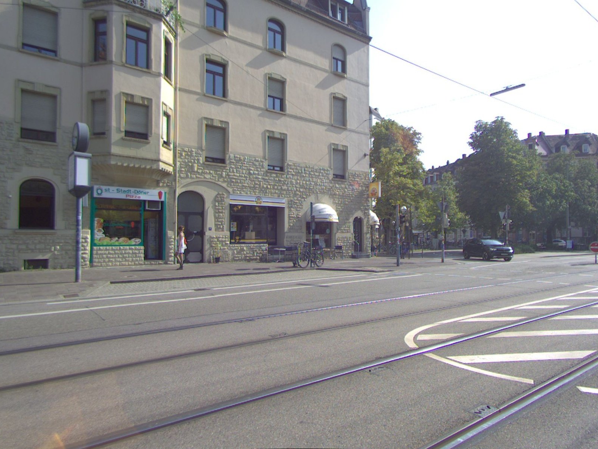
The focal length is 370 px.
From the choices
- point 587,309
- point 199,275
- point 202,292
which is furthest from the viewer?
point 199,275

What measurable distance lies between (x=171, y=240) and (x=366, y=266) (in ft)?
32.0

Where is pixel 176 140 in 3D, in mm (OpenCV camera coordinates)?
(-6122, -4028, 18607)

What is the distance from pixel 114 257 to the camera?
16708 millimetres

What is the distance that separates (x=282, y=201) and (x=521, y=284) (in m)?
13.8

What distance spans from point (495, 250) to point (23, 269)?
2719 centimetres

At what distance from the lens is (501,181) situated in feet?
117

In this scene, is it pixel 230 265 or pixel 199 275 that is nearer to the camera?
pixel 199 275

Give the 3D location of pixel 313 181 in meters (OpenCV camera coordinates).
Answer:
(0.89, -2.63, 23.57)

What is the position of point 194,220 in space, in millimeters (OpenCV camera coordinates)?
(-5484, -217, 19437)

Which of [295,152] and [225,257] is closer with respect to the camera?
[225,257]

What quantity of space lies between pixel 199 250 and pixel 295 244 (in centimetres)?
510

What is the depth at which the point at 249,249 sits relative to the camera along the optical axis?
20768 mm

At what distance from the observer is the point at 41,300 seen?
975 centimetres

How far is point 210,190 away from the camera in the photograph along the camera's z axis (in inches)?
770

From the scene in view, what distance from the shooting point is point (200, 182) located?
19277mm

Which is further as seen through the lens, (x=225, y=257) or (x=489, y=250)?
(x=489, y=250)

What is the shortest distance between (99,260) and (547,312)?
54.1ft

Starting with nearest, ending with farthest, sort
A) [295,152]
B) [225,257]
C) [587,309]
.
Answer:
[587,309], [225,257], [295,152]

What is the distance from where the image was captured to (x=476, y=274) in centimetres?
1449

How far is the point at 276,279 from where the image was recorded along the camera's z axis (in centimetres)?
1459

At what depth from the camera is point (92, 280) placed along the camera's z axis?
40.5 feet

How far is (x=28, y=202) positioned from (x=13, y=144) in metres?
6.65
